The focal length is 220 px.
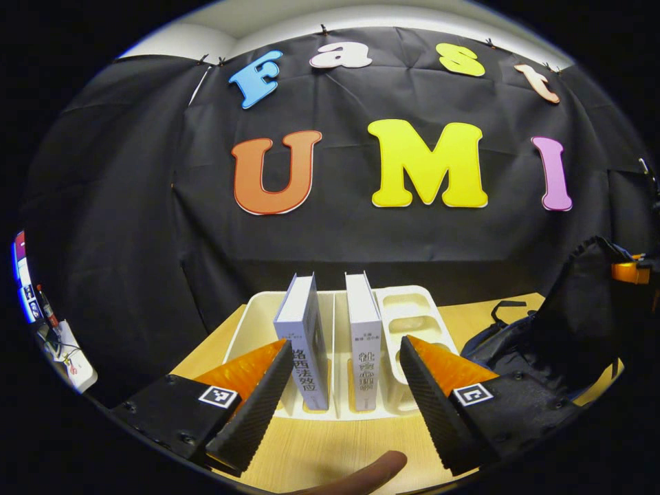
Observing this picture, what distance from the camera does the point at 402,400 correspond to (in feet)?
0.757

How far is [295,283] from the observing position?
0.312 metres

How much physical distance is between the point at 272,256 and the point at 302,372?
0.464 m

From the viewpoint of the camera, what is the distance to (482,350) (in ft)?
1.008

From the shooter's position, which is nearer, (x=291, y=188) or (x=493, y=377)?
(x=493, y=377)

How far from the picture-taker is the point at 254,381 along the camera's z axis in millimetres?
87

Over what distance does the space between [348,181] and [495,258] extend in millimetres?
515

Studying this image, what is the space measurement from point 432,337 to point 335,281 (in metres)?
0.383

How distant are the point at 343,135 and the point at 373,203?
0.244 metres

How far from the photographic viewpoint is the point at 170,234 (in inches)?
24.70

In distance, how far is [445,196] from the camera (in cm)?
52.9

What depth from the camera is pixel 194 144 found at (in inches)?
23.29

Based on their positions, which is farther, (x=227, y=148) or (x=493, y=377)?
(x=227, y=148)

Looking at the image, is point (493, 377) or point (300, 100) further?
point (300, 100)

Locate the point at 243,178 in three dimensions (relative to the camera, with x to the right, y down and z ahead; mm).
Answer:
(-270, -242, 609)

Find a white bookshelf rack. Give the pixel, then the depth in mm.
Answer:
(419, 306), 351 mm

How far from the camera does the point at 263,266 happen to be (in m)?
0.656

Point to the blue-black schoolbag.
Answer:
(525,344)

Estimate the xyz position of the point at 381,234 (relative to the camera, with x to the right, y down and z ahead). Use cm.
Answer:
(14.3, -4.0, 58.7)
